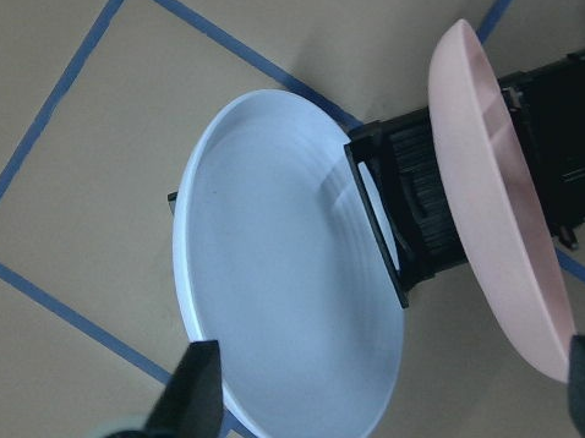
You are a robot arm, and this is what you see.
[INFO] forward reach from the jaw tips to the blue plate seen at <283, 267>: 16.8 cm.
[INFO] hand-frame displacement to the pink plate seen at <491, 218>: 4.8 cm right, 1.8 cm up, 8.3 cm forward.
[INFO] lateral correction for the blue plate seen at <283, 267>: Left.
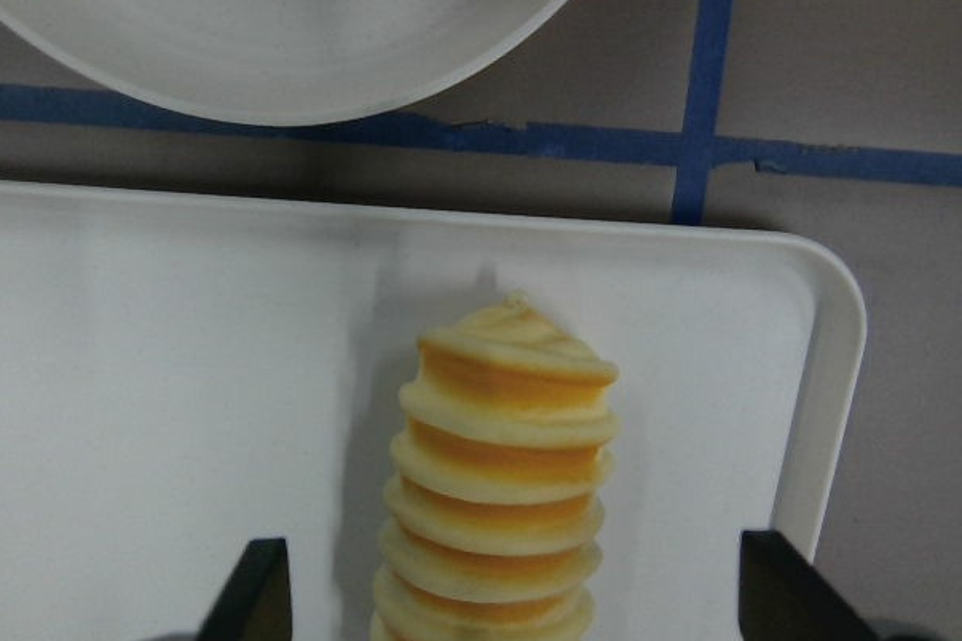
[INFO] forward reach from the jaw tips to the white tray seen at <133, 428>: 7.2 cm.
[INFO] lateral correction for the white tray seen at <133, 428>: Left.
